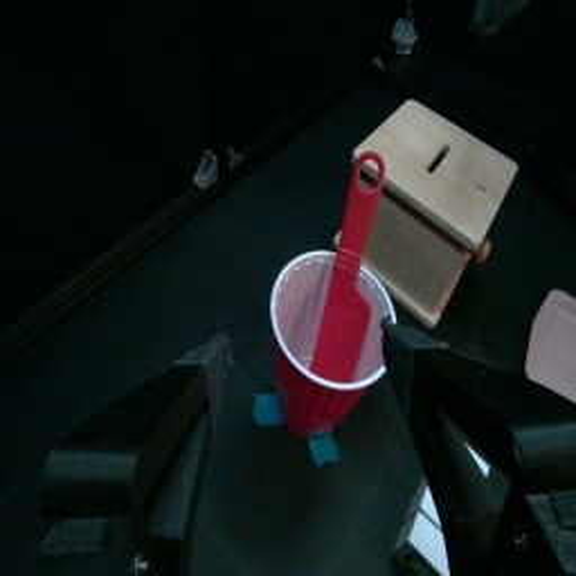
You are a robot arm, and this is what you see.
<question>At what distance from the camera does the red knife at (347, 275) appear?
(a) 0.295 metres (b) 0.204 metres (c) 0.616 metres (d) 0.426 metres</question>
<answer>a</answer>
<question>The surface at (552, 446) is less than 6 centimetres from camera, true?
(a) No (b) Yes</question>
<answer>a</answer>
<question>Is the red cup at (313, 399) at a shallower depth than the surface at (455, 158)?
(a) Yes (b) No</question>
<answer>a</answer>
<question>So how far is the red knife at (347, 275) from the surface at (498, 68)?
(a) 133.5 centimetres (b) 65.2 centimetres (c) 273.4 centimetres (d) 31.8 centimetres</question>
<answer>b</answer>
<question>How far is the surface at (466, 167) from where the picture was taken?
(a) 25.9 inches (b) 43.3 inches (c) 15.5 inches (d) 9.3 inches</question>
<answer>c</answer>
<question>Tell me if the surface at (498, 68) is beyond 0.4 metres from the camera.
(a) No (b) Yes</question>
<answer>b</answer>
